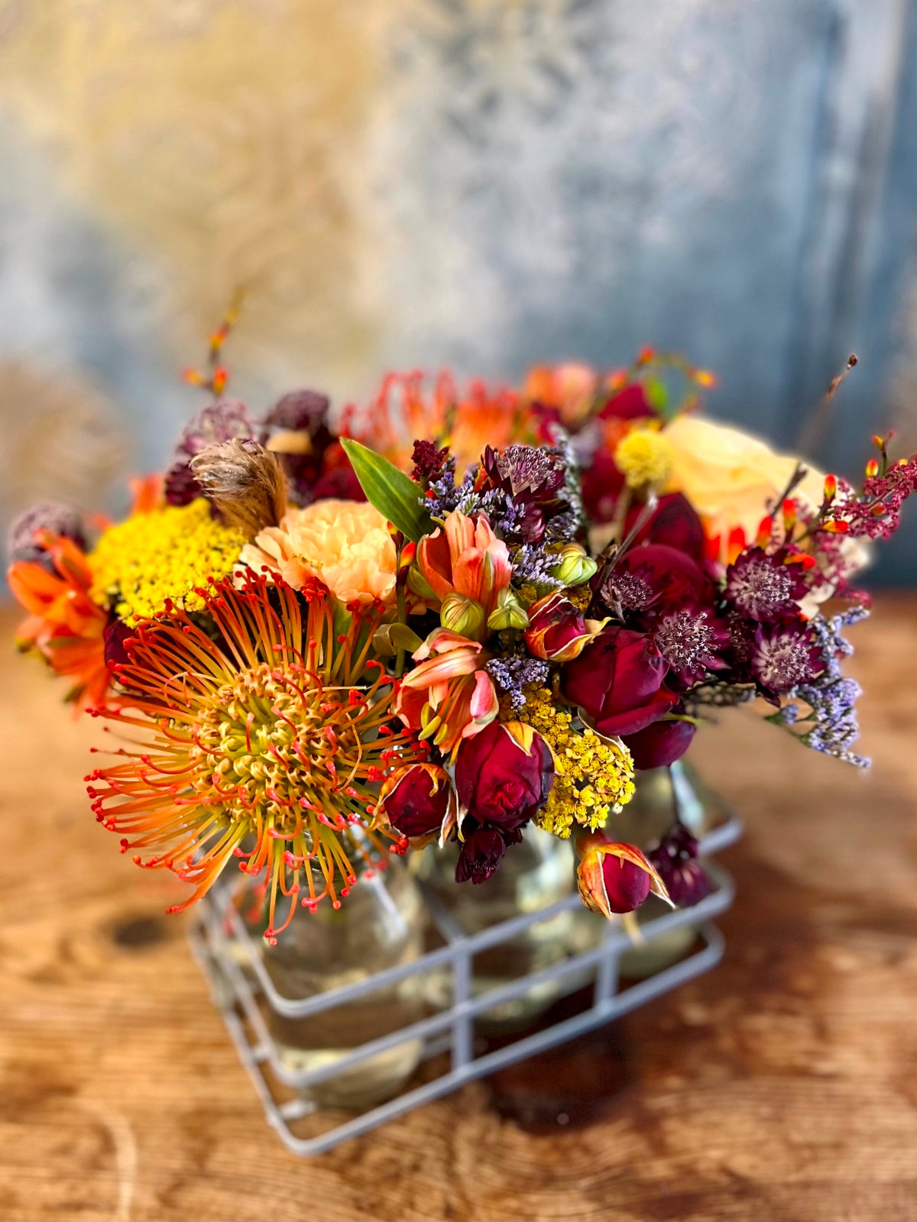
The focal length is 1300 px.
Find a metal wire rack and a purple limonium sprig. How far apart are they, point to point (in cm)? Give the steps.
Metal wire rack: at (452, 1018), depth ~ 52.8 cm
Purple limonium sprig: at (828, 696), depth ~ 43.9 cm
Offset across the image ~ 18.7 cm
Depth offset = 52.8 - 43.9 = 8.9 cm
Straight-line distance = sqrt(offset across the image**2 + depth offset**2) = sqrt(18.7**2 + 8.9**2) = 20.7 cm
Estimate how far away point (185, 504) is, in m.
0.469
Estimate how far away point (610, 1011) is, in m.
0.584
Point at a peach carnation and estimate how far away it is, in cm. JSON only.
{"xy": [330, 550], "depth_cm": 43.3}
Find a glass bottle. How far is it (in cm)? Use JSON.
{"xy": [350, 961], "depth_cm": 51.1}
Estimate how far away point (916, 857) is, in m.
0.659
